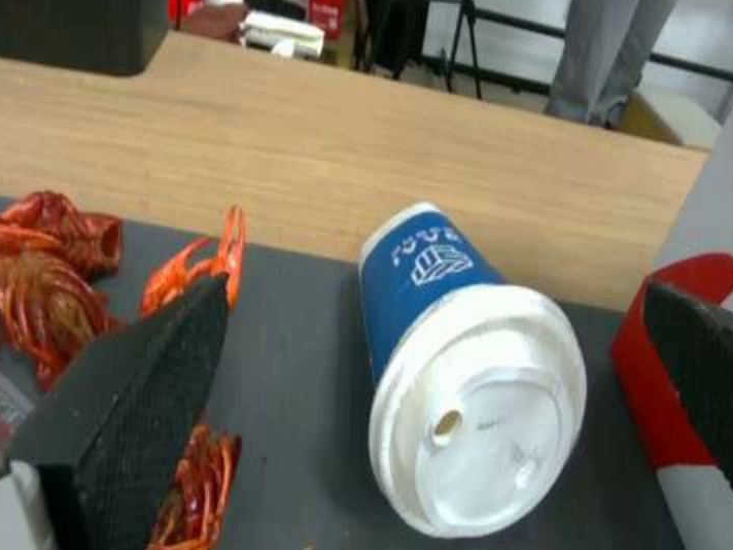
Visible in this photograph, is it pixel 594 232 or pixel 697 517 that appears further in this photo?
pixel 594 232

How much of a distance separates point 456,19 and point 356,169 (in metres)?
2.178

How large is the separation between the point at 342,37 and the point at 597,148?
1980 mm

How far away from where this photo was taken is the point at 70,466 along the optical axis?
0.068m

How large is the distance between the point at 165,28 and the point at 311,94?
0.497 feet

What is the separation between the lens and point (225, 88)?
456 millimetres

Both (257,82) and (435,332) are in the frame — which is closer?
(435,332)

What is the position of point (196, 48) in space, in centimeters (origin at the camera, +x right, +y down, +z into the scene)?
(-16.6, -16.5, 49.2)

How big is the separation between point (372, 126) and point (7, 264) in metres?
0.292

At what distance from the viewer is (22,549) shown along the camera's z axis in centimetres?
6.0

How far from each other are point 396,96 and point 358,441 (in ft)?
1.070

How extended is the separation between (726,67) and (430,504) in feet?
10.064

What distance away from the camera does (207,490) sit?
0.192m

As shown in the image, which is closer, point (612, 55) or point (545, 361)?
point (545, 361)

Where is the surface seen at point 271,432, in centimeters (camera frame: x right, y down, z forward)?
(-4.5, 5.6, 24.2)

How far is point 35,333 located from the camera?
0.229 m

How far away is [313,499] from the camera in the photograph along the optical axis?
0.733 feet

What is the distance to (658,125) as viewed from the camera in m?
1.703

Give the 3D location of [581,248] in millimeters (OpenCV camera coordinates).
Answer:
(168, -15, 382)

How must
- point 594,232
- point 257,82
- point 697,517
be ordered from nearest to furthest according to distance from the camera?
point 697,517 → point 594,232 → point 257,82

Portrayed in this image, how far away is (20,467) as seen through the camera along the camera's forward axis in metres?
0.068

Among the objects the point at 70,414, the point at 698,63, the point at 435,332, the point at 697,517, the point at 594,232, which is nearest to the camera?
the point at 70,414

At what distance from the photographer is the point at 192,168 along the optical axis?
1.216 ft
